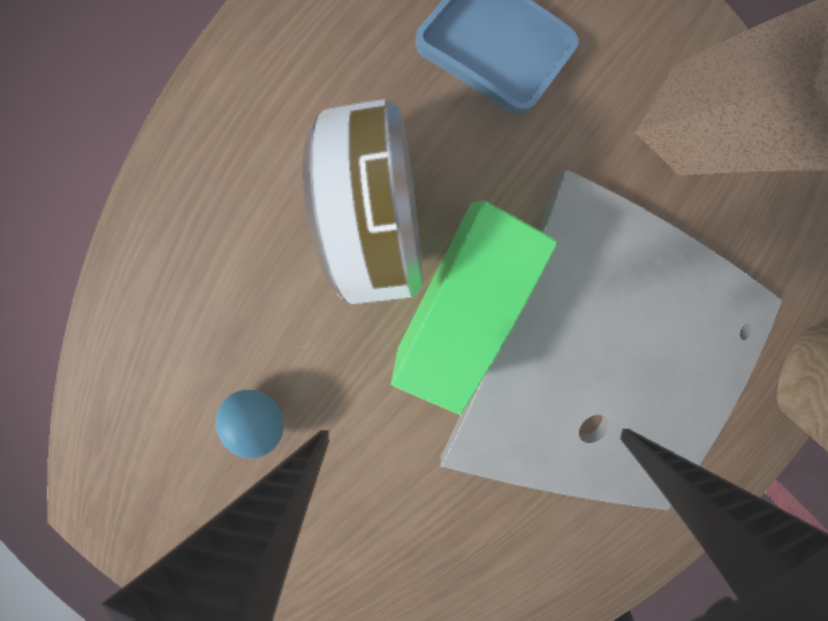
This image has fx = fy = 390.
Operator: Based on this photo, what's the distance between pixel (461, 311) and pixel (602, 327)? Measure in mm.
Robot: 97 millimeters.
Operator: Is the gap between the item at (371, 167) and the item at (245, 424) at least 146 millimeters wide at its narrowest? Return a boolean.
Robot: False
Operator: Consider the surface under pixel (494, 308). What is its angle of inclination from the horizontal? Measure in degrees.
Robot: 0 degrees.
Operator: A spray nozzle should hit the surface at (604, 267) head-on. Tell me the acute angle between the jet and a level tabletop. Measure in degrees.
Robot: 90 degrees.
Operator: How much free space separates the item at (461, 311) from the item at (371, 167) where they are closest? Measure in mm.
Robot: 7 millimeters.
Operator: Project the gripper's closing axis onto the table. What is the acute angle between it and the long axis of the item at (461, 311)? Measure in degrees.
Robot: 66 degrees.
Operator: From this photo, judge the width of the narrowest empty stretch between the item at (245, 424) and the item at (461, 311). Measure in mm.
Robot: 80 millimeters.
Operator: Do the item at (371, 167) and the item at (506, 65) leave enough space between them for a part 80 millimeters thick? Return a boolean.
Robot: False
